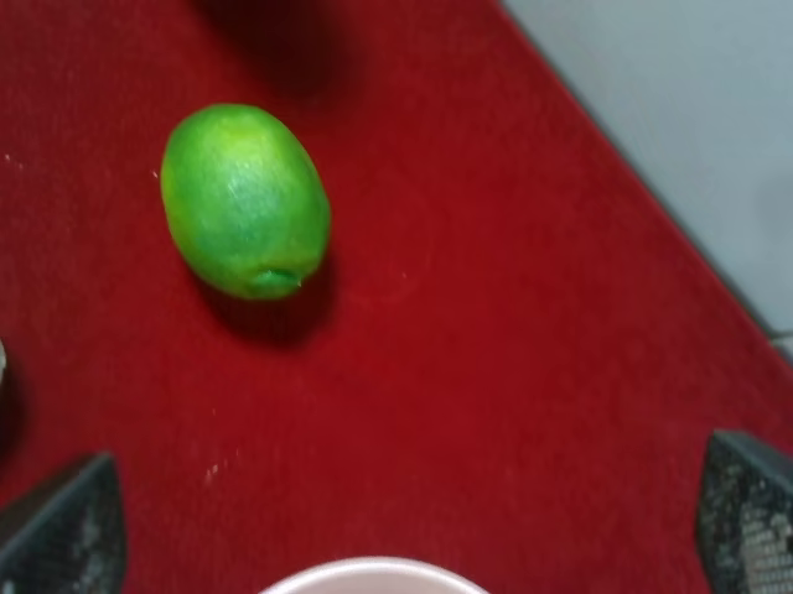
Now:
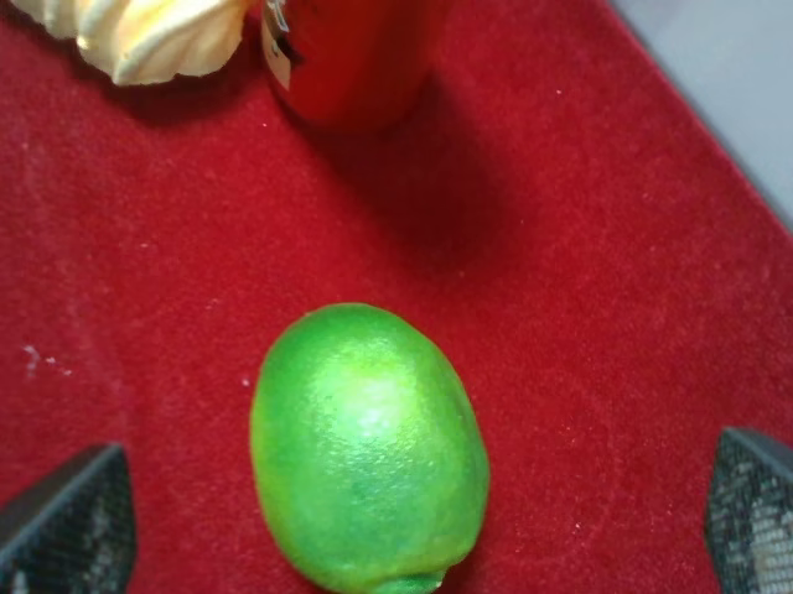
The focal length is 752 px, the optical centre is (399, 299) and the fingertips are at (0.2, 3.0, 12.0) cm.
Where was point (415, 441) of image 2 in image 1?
[273, 175]
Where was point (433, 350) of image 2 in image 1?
[287, 130]
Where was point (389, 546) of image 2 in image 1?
[260, 242]
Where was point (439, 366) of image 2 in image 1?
[290, 137]
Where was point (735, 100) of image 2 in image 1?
out of view
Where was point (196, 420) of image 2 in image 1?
[120, 200]
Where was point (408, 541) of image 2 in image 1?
[273, 239]
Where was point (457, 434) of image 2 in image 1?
[304, 178]
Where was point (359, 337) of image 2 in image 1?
[234, 115]
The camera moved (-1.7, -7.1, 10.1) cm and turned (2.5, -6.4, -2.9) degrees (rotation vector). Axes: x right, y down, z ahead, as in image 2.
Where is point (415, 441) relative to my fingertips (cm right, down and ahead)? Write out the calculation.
Match in image 1: (273, 175)
Lens distortion: small
Without the rotation = (273, 175) rotated by (-2.5, 6.4, 2.9) degrees = (364, 206)
Parallax in y = 206 - 441 = -235 px
Pixels from centre = 206 - 299 = -93 px
Depth = (focal length · move down - pixels from centre · move ahead) / parallax = (752 · (-7.1) - (-93) · 10.1) / (-235) = (-5339.2 - (-939.3)) / (-235) = -4399.9 / (-235) = 18.7 cm
Right of the camera = (x - centre x) · depth / focal length = (415 - 399) · 18.7 / 752 = 0.4 cm
Down from the camera = (y - centre y) · depth / focal length = (441 - 299) · 18.7 / 752 = 3.5 cm
Offset = (right, down, depth) - fingertips = (0.4, 3.5, 18.7) - (0.2, 3.0, 12.0) = (0.2, 0.5, 6.7) cm
If I closed now, would that point be between the fingertips? no
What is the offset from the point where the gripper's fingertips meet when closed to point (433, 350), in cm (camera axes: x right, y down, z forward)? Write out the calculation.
Match in image 1: (287, 130)
Lens distortion: small
Without the rotation = (287, 130) rotated by (-2.5, 6.4, 2.9) degrees = (380, 162)
Parallax in y = 162 - 350 = -188 px
Pixels from centre = 162 - 299 = -137 px
Depth = (focal length · move down - pixels from centre · move ahead) / parallax = (752 · (-7.1) - (-137) · 10.1) / (-188) = (-5339.2 - (-1383.7)) / (-188) = -3955.5 / (-188) = 21.0 cm
Right of the camera = (x - centre x) · depth / focal length = (433 - 399) · 21.0 / 752 = 0.9 cm
Down from the camera = (y - centre y) · depth / focal length = (350 - 299) · 21.0 / 752 = 1.4 cm
Offset = (right, down, depth) - fingertips = (0.9, 1.4, 21.0) - (0.2, 3.0, 12.0) = (0.7, -1.6, 9.0) cm
If I closed now, would that point be between the fingertips? no
